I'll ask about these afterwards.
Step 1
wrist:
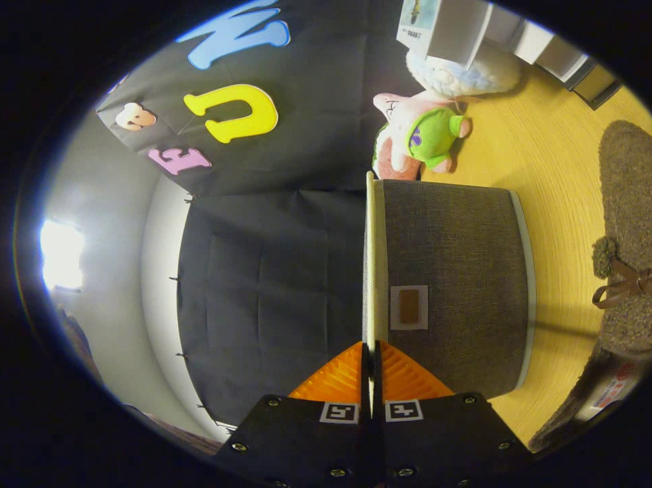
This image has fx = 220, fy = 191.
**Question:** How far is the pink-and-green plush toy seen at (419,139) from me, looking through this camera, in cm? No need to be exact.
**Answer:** 30 centimetres

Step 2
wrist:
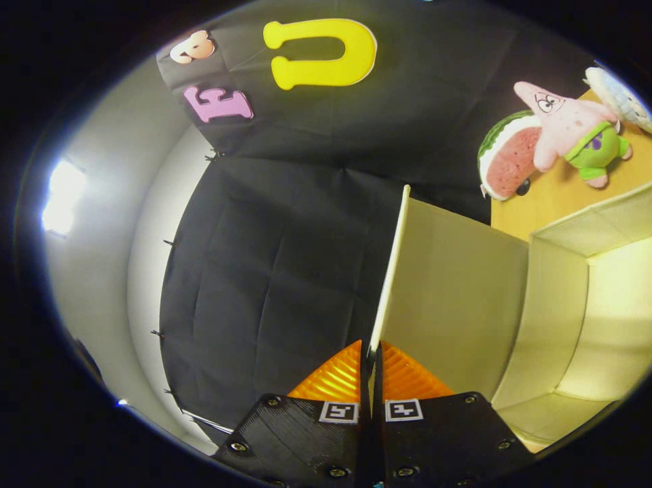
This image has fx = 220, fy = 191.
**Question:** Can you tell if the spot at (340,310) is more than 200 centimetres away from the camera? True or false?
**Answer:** false

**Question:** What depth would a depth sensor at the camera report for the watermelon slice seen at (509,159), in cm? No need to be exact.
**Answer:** 31 centimetres

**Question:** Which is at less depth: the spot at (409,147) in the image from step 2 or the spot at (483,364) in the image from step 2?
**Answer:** the spot at (483,364) in the image from step 2

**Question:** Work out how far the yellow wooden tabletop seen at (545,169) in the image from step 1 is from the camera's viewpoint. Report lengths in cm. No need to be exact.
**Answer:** 13 centimetres

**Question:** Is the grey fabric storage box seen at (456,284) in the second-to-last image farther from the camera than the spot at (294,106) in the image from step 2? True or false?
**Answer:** false

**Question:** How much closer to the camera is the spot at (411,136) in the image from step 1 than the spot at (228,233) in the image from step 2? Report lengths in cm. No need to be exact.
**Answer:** 63 centimetres

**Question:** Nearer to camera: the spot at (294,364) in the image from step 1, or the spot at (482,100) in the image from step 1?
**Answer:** the spot at (482,100) in the image from step 1

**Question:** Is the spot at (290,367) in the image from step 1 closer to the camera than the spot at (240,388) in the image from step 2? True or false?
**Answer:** false

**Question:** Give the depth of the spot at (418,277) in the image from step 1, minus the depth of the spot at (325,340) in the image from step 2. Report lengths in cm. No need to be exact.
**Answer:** -61 centimetres

